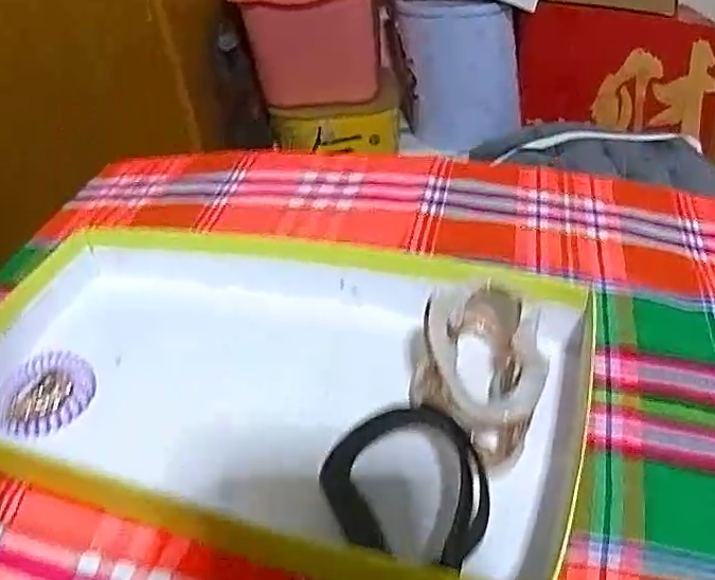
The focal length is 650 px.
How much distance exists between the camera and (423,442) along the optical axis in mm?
252

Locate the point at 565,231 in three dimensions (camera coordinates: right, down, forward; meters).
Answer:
(0.122, -0.039, 0.373)

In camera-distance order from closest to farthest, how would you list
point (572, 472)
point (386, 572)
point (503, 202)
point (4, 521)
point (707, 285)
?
point (386, 572), point (572, 472), point (4, 521), point (707, 285), point (503, 202)

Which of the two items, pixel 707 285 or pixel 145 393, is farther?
pixel 707 285

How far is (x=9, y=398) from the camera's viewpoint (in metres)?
0.282

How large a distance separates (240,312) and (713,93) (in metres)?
1.116

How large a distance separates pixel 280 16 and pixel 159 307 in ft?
2.320

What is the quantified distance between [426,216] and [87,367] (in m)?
0.211

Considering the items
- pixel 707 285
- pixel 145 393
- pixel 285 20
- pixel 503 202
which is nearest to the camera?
pixel 145 393

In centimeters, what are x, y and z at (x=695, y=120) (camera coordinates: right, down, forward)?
(64.2, -35.7, 109.6)

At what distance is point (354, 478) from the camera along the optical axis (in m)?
0.240

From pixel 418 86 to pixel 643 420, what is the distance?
0.880 meters

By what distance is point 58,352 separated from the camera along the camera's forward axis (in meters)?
0.309

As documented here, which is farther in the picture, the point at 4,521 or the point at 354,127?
the point at 354,127

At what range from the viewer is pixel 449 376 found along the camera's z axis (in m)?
0.232

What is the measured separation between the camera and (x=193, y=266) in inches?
13.59

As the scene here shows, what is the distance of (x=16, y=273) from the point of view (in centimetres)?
39.1

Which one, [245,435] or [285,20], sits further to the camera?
[285,20]

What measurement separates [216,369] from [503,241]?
177 millimetres

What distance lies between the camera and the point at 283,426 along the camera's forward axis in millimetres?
263

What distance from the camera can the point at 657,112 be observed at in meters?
1.095

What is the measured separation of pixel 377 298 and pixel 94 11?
1.887 ft

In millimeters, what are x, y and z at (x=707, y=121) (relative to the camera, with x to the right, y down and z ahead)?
(668, -360, 1094)
